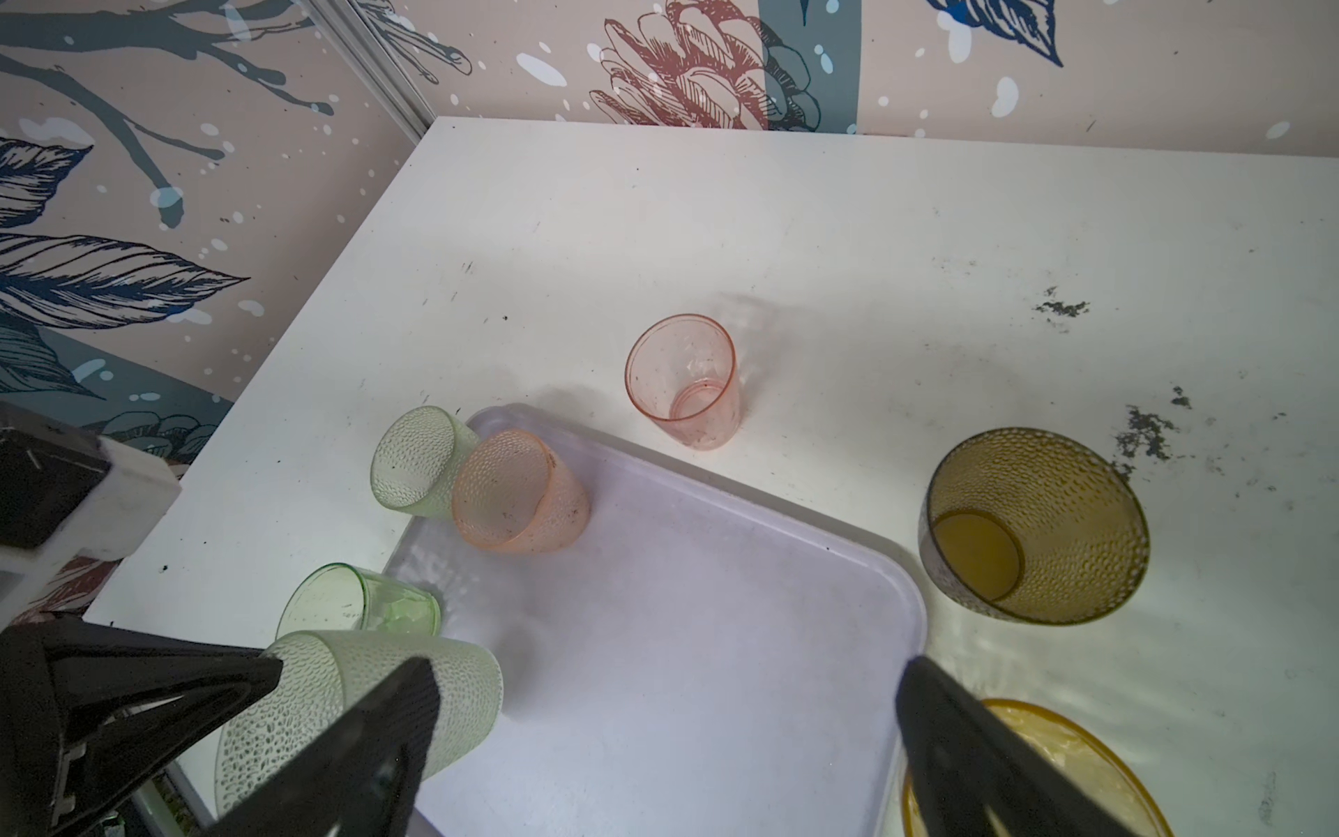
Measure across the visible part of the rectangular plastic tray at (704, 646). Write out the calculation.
Actual span ~ 33.7 cm
Edges: (443, 621), (925, 621)
Span in pixels = 925 - 443 = 482 px
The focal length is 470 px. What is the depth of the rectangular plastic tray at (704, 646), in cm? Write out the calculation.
Distance from the camera = focal length * actual span / span in pixels = 470 * 33.7 / 482 = 32.9 cm
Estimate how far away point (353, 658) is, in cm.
23.0
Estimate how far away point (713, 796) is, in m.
0.270
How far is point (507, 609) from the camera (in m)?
0.354
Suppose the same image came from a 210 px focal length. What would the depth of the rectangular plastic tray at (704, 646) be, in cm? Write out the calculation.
Distance from the camera = focal length * actual span / span in pixels = 210 * 33.7 / 482 = 14.7 cm
